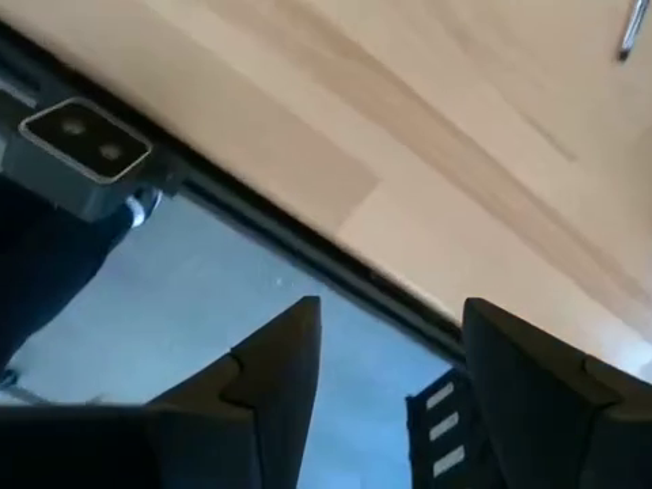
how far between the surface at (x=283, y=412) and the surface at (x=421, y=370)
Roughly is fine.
146 cm
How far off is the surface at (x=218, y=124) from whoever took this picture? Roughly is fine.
24 cm
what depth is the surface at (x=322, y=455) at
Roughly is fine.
175 cm
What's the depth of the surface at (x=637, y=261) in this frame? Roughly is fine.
25 cm
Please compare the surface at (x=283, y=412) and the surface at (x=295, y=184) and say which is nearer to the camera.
the surface at (x=283, y=412)
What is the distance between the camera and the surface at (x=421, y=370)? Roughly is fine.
144 cm
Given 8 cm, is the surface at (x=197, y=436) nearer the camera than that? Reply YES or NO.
YES
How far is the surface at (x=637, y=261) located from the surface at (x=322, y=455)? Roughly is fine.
172 cm
